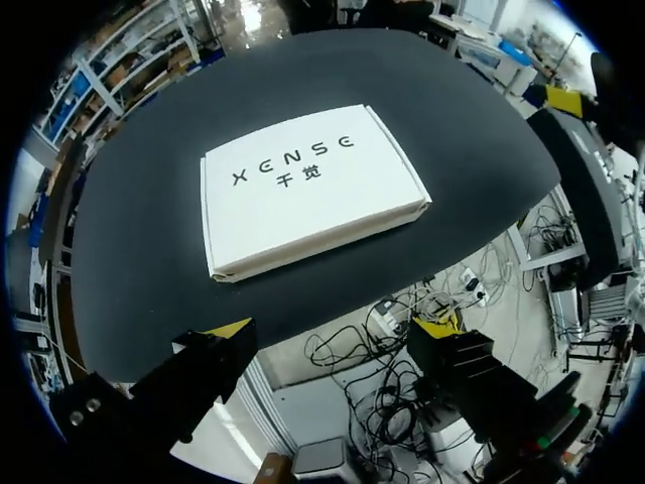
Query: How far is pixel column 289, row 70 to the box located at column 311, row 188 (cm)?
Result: 33.2 centimetres
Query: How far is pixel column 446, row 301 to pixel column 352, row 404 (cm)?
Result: 64.1 centimetres
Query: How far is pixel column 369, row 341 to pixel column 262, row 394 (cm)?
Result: 56.4 centimetres
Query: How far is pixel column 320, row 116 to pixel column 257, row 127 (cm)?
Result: 11.3 centimetres
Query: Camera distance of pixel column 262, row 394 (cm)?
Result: 77.9 centimetres
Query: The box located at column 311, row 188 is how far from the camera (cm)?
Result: 17.2 centimetres
